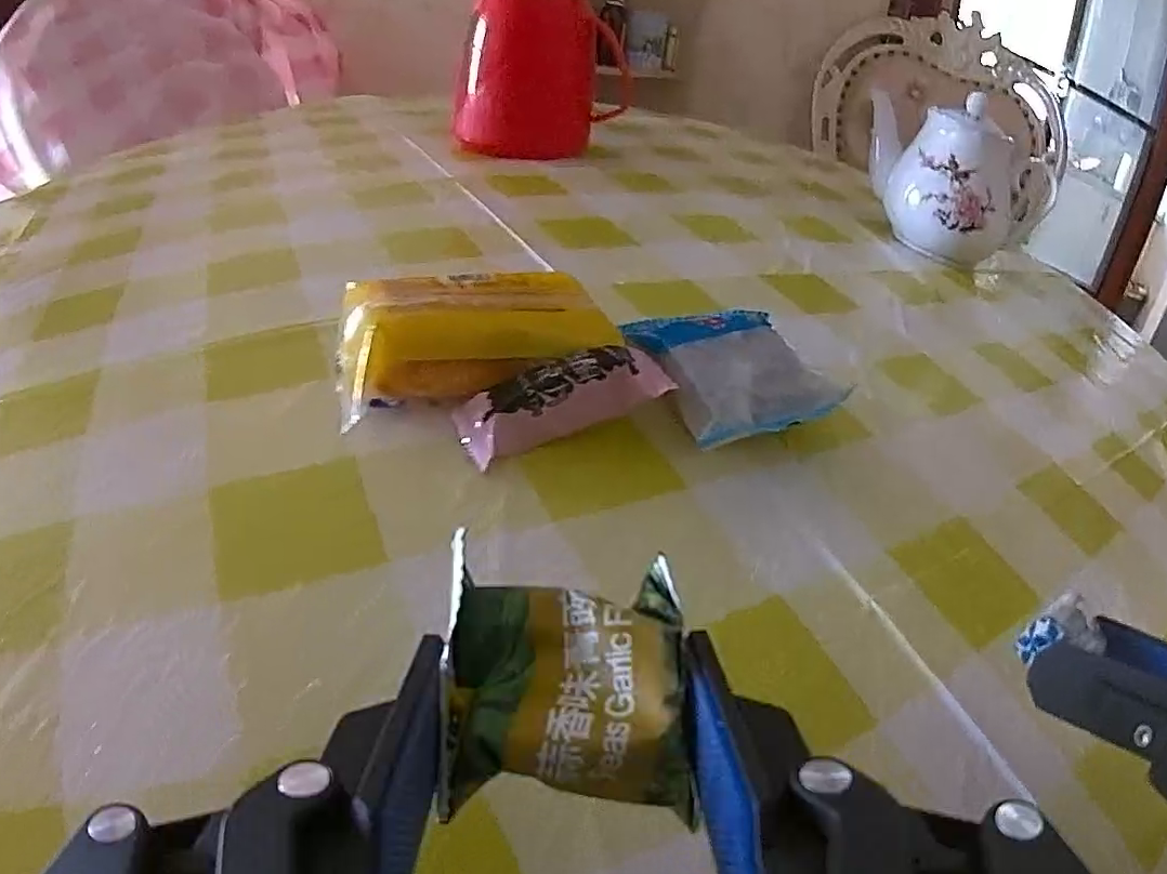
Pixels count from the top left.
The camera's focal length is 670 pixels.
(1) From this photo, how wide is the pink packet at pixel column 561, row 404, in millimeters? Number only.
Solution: 29
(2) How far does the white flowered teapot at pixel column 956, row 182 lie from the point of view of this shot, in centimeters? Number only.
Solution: 46.4
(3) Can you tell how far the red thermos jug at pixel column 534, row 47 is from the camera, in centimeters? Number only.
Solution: 50.9
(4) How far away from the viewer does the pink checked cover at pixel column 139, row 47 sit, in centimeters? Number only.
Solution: 74.8
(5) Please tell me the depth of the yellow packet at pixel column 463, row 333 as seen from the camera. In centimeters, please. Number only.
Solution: 24.4
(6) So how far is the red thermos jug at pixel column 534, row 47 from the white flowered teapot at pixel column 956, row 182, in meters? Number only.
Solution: 0.394
